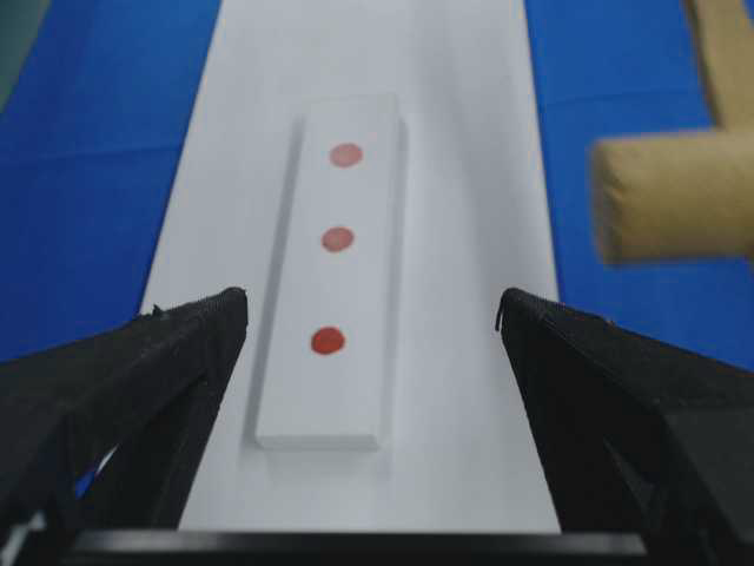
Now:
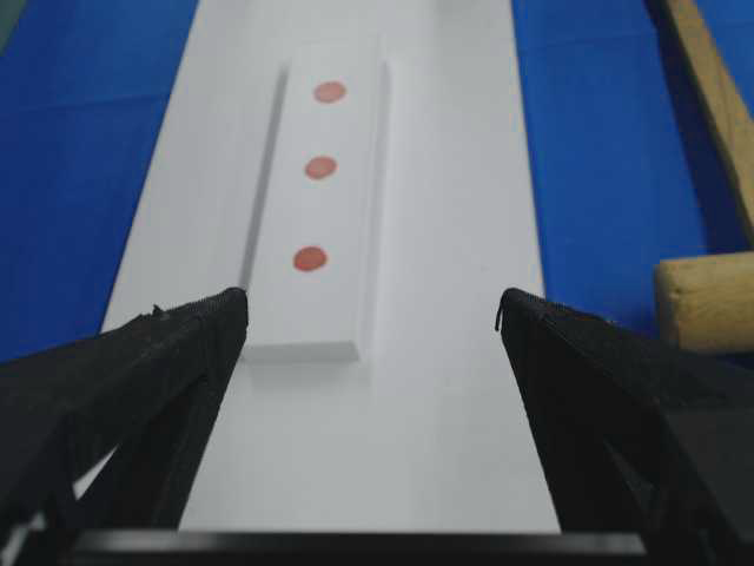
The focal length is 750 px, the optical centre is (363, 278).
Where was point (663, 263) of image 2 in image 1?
hidden
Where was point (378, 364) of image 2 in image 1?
[397, 454]
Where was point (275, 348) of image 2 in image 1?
[292, 438]
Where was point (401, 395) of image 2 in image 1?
[421, 489]
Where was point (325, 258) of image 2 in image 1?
[343, 341]
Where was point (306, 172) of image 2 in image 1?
[323, 243]
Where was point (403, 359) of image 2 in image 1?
[423, 448]
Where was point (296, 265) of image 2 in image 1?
[313, 347]
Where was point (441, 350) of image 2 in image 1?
[461, 440]
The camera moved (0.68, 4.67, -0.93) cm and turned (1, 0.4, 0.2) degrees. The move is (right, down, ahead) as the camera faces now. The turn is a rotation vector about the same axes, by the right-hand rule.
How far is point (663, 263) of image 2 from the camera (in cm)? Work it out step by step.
In image 1: hidden, so can't triangulate
Estimated depth ≈ 32.9 cm
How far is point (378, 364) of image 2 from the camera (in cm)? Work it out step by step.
In image 1: (397, 454)
Lens distortion: small
Corrected for the turn = (397, 454) rotated by (-1, -0.4, -0.2) degrees = (393, 468)
Shift in y = 468 - 364 = 104 px
Pixels from centre = 468 - 278 = 190 px
Depth = (focal length × move down - pixels from centre × move ahead) / shift = (750 × 4.67 - 190 × (-0.93)) / 104 = (3502.5 - (-176.7)) / 104 = 3679.2 / 104 = 35.4 cm
